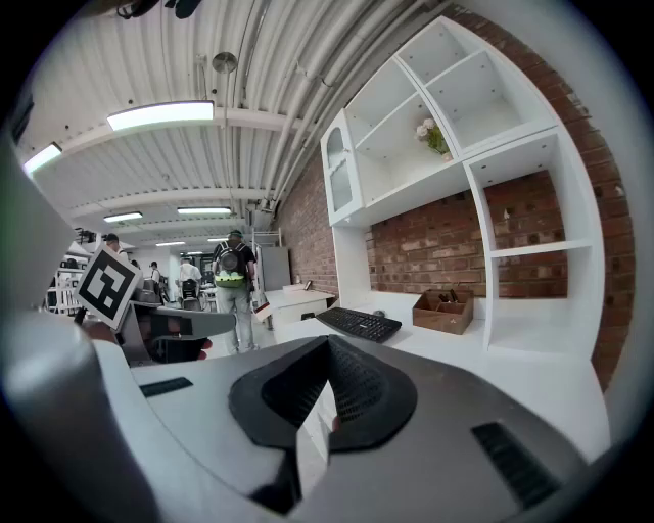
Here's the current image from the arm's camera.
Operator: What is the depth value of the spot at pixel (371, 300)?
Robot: 97.5 cm
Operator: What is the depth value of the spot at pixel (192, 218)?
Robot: 356.0 cm
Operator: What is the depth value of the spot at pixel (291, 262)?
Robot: 292.1 cm
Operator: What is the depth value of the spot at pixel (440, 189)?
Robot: 47.0 cm
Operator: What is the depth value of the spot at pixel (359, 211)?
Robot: 69.6 cm
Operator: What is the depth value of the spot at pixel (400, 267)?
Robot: 86.5 cm
